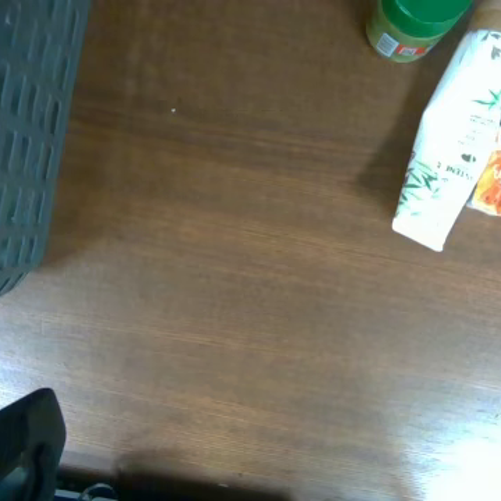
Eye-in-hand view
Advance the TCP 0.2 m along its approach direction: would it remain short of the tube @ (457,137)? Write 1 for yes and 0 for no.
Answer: 1
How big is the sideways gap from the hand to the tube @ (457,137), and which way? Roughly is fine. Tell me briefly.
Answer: The arm's lateral step to align the jaws with the tube @ (457,137) is 0.14 m right.
